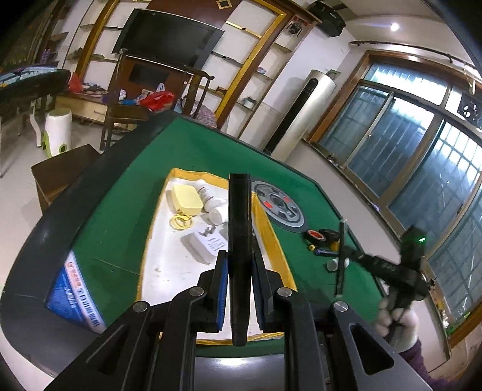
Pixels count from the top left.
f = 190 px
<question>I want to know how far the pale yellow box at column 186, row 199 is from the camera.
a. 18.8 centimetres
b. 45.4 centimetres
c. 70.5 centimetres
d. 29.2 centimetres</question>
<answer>d</answer>
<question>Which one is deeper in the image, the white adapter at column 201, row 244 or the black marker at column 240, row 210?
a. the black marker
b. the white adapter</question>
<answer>b</answer>
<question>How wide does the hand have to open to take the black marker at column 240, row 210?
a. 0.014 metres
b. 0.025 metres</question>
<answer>a</answer>
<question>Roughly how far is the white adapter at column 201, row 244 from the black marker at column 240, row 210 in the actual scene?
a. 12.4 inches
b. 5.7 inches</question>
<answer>b</answer>
